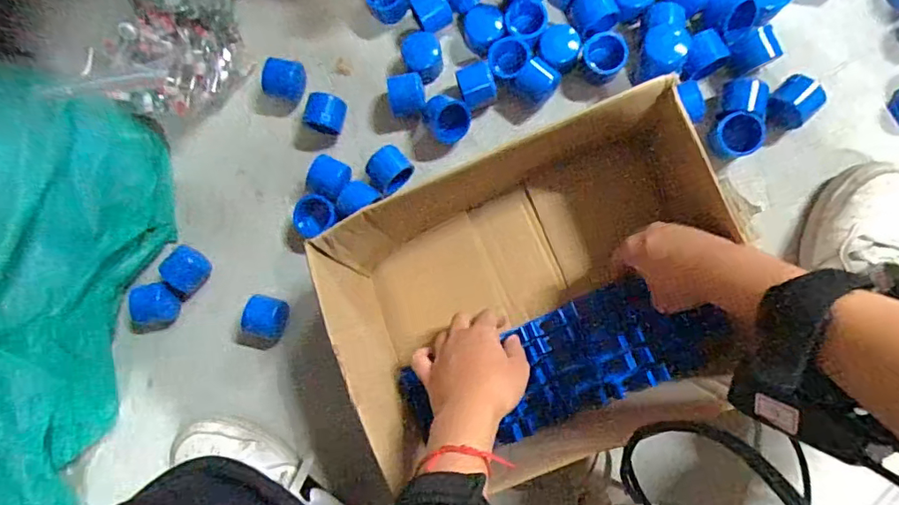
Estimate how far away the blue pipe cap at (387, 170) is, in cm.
49.7
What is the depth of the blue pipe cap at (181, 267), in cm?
51.5
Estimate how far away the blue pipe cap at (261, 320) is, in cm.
50.0
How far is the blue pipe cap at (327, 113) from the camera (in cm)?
50.2
